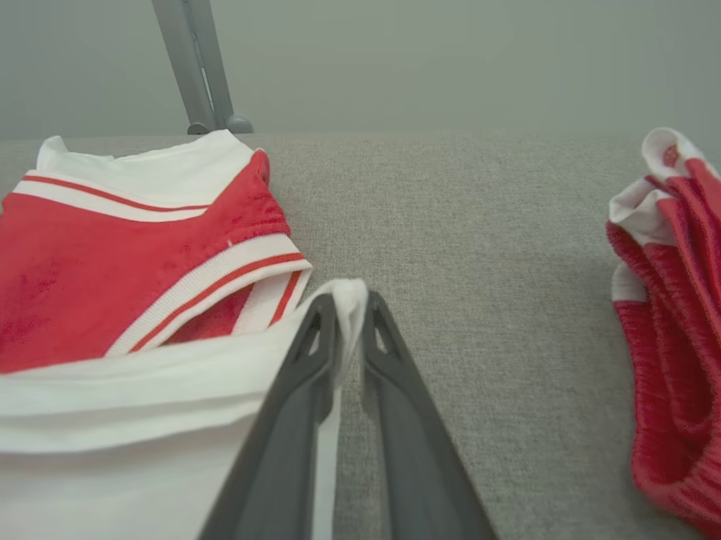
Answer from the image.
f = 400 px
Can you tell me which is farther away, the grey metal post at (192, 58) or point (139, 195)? The grey metal post at (192, 58).
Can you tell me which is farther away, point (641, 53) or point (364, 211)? Point (641, 53).
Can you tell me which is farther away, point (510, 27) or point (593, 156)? Point (510, 27).
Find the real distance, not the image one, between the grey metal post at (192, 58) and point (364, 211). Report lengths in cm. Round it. 49 cm.
